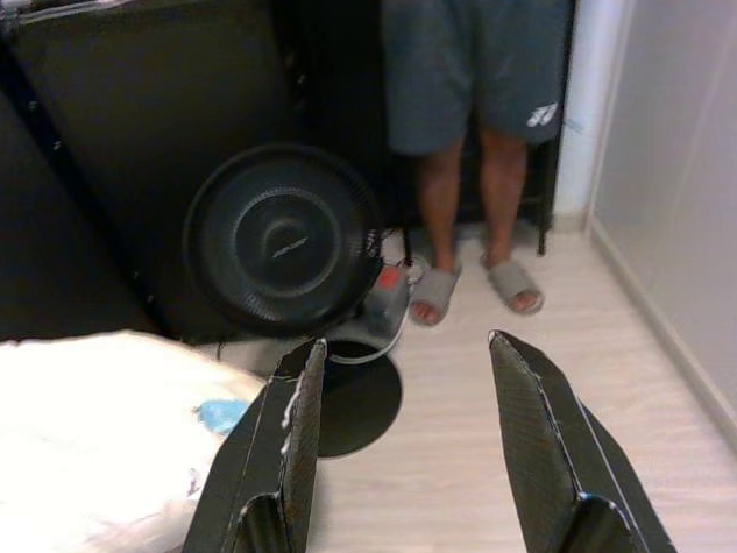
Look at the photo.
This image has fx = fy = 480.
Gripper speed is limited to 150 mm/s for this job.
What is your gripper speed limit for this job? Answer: 150 mm/s.
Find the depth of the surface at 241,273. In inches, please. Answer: 32.0 inches
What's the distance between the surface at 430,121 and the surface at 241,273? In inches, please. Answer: 20.0 inches
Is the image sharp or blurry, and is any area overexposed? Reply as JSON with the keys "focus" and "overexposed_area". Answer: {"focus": "blurry", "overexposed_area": true}
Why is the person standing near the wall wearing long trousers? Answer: They're wearing shorts, not long trousers.
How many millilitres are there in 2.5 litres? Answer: There are 2,500 millilitres in 2.5 litres.
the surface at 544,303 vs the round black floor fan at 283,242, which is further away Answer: the surface at 544,303
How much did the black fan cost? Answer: I can't tell the fan's price from a photo.
